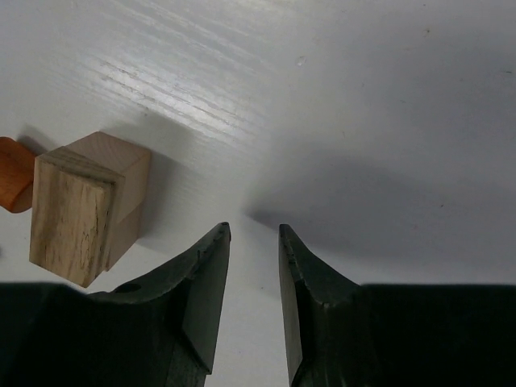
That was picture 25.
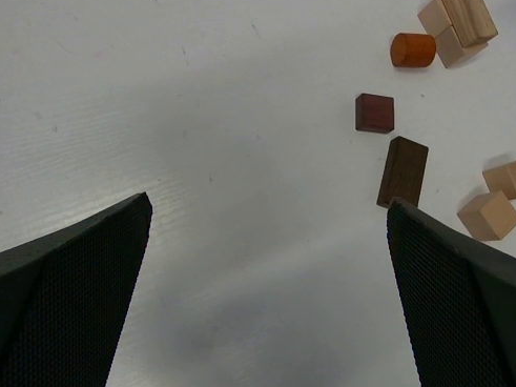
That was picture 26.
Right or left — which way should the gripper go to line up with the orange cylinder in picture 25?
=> left
